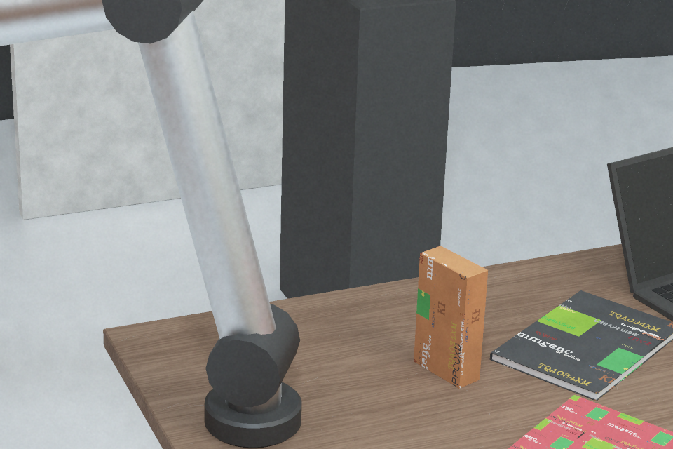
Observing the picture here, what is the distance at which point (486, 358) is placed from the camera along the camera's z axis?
2.253m

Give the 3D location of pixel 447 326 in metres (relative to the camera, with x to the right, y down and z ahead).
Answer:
(0.146, 0.134, 2.164)

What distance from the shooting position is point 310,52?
12.478 feet

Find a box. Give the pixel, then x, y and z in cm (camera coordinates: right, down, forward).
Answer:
[450, 316], at (14.8, 11.9, 215.4)

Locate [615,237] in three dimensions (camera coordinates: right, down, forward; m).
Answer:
(0.777, 0.036, 4.593)

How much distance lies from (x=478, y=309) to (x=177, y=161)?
18.48 inches

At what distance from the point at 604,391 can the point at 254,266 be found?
52.1 centimetres

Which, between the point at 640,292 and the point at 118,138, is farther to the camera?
the point at 118,138

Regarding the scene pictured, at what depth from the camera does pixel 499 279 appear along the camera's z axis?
2.471m

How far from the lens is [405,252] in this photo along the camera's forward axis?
3804mm

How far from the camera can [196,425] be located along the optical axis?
2078 millimetres

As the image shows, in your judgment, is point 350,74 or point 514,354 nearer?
point 514,354

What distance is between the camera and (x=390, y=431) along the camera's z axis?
2.078 metres

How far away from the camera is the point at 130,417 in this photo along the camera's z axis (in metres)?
3.667

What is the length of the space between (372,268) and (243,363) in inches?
71.08

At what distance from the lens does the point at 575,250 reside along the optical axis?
14.803 ft

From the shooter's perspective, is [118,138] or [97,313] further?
[118,138]

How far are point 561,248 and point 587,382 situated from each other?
7.733 feet
